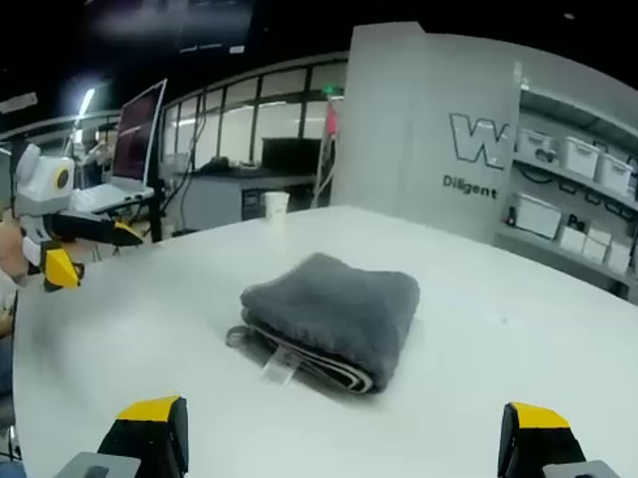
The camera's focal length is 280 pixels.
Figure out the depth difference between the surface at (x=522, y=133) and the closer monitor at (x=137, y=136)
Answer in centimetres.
by 104.5 centimeters

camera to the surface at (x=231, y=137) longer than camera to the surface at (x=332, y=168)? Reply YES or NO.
YES

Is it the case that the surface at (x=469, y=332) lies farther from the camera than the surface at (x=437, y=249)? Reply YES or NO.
NO

